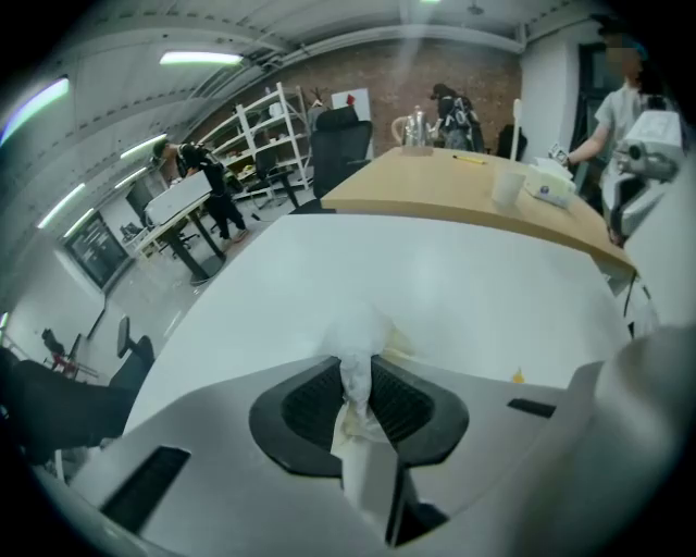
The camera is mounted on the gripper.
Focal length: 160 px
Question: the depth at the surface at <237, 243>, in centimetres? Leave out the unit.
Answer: 194.0

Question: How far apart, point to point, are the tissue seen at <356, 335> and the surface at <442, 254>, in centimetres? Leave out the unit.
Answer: 13.1

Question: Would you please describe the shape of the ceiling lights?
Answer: The ceiling lights are long and narrow.

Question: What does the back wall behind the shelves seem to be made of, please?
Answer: Brick

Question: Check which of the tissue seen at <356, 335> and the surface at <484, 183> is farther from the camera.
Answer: surface at <484, 183>

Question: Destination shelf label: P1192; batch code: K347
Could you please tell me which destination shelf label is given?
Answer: The destination shelf label is P1192.

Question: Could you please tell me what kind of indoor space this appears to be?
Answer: A workshop or office-like room

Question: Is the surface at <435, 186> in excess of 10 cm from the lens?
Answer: yes

